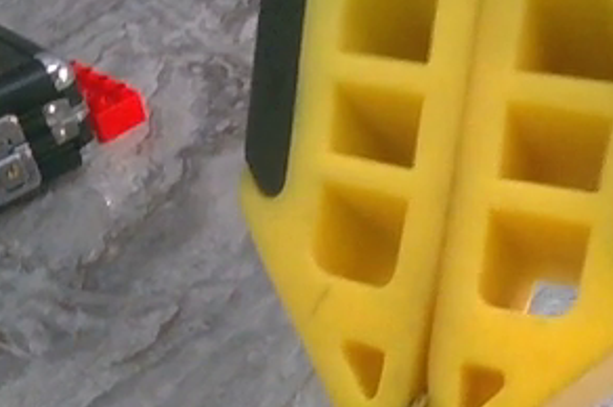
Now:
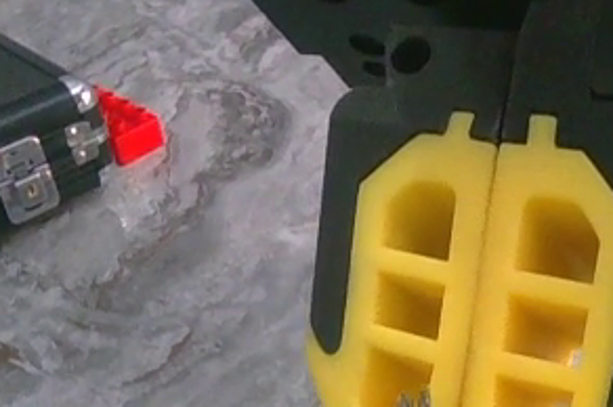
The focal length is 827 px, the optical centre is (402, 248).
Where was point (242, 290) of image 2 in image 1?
[230, 266]
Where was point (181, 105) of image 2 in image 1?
[162, 79]
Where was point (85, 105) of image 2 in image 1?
[62, 83]
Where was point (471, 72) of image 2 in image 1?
moved
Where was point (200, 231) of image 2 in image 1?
[185, 207]
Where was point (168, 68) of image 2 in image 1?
[148, 41]
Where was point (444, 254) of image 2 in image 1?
moved
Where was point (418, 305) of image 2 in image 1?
moved
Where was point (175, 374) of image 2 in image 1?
[164, 353]
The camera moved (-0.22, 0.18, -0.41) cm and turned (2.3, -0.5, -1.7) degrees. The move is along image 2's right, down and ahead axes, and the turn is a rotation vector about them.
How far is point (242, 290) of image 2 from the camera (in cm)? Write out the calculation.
Same point in image 1: (230, 266)
Lens distortion: small
With the camera's turn undone = (230, 266) rotated by (-2.3, 0.5, 1.7) degrees = (236, 294)
Parallax in x = 236 - 242 = -6 px, too small to triangulate
Depth by eye ≈ 39.5 cm
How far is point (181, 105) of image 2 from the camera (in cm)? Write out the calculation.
Same point in image 1: (162, 79)
Lens distortion: small
With the camera's turn undone = (162, 79) rotated by (-2.3, 0.5, 1.7) degrees = (176, 107)
Parallax in x = 176 - 181 = -5 px, too small to triangulate
Depth by eye ≈ 53.5 cm
